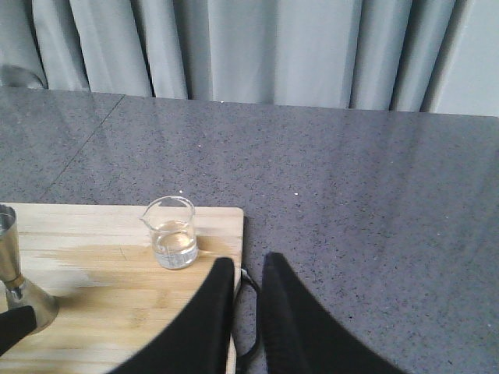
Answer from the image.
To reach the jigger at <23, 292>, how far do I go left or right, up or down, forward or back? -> 19.1 cm left, 13.3 cm down and 17.4 cm forward in the gripper frame.
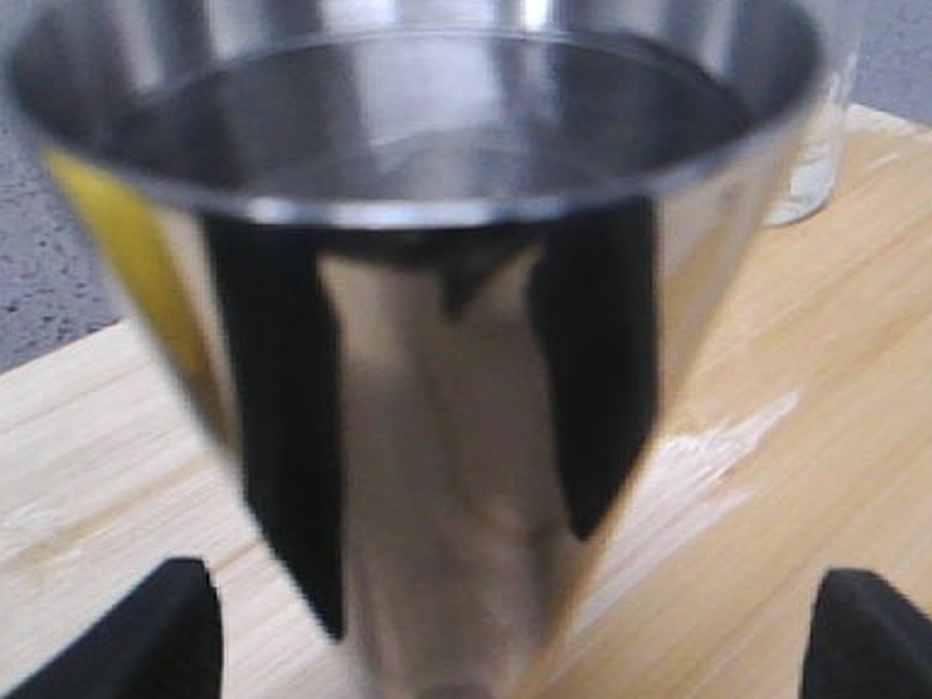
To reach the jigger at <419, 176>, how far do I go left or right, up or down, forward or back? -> 0.7 cm left, 5.1 cm up and 1.5 cm back in the gripper frame.
